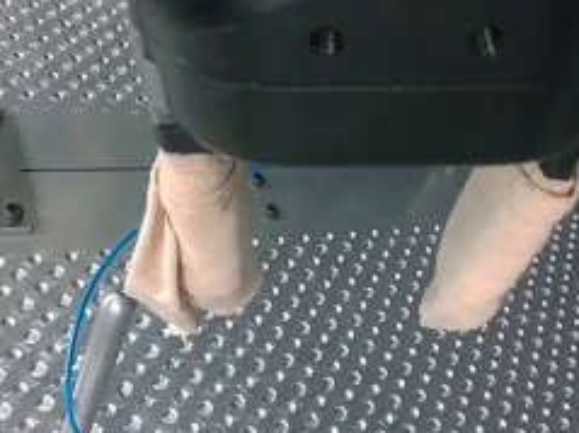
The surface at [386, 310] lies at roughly 49.8 centimeters from the camera.
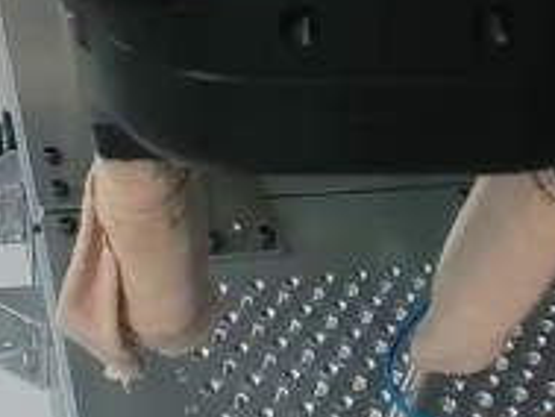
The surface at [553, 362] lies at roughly 46.0 centimeters from the camera.
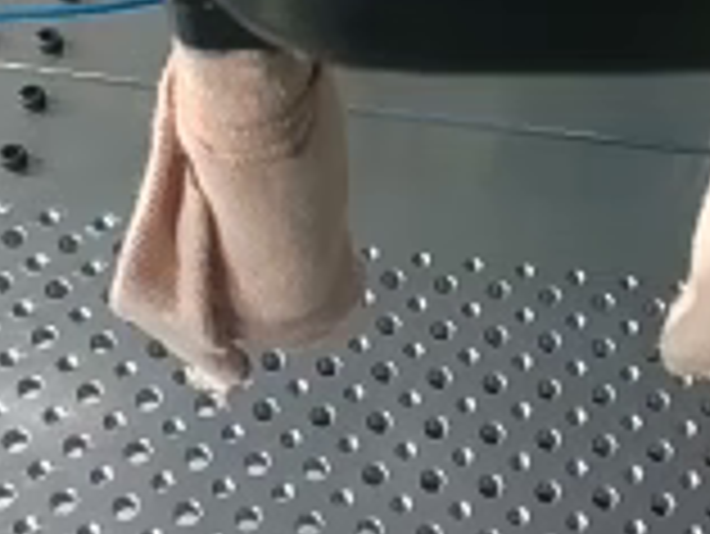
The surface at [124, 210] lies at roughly 52.5 centimeters from the camera.
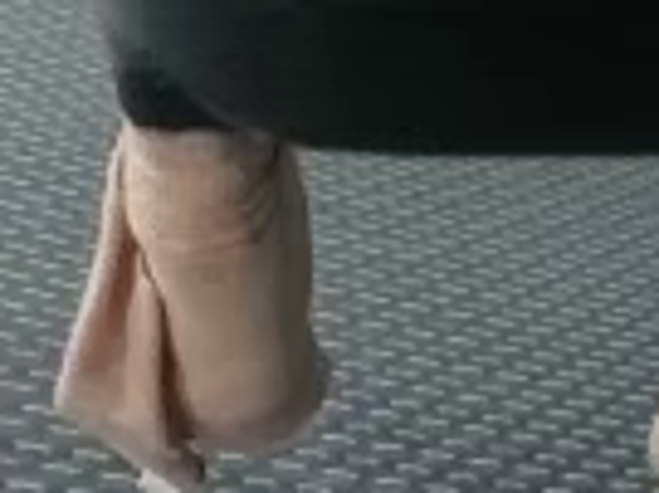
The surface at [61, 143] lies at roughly 69.4 centimeters from the camera.
